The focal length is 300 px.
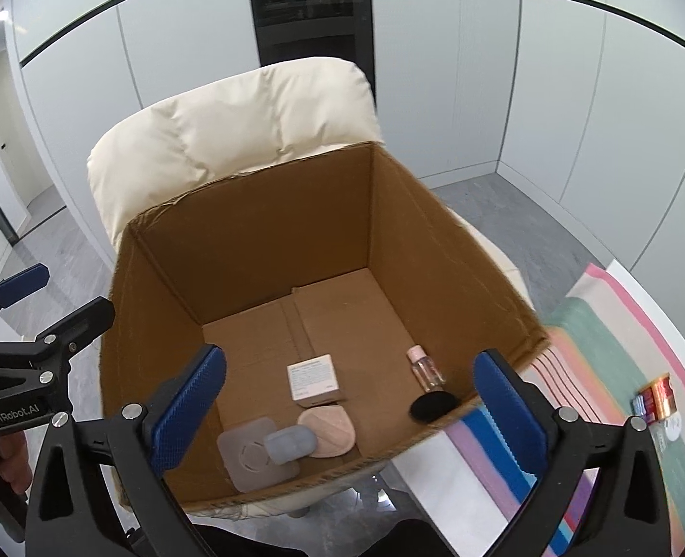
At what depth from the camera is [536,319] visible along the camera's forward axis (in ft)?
0.55

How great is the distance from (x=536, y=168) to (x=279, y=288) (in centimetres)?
134.5

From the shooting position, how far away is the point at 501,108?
1.10 meters

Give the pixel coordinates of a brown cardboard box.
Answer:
(259, 229)

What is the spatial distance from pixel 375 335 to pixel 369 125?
13.51 inches

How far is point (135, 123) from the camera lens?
34.2 centimetres

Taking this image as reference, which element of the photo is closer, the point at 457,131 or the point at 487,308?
the point at 487,308

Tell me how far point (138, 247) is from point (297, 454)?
0.925ft

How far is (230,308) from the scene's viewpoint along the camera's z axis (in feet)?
1.37

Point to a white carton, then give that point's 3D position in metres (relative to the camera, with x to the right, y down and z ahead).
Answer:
[312, 378], at (-0.032, 0.109, 0.309)

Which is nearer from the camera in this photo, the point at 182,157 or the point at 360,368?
the point at 360,368

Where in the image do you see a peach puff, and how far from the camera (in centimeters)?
[328, 432], 30.4 centimeters

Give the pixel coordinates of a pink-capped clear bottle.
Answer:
(424,369)

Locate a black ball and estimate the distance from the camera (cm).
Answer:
(433, 405), 31.8 cm

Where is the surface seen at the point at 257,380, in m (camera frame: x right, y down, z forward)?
(-0.112, 0.135, 0.366)

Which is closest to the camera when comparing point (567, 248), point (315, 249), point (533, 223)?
point (315, 249)

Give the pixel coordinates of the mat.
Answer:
[607,345]

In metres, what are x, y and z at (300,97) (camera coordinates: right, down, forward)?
(-0.071, -0.301, 0.428)

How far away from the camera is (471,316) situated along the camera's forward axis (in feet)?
0.82

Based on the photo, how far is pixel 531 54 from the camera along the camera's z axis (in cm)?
81.9

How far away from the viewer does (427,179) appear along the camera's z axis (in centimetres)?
127.1

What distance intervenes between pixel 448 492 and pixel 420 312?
0.708 ft

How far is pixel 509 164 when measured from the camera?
1.28 metres
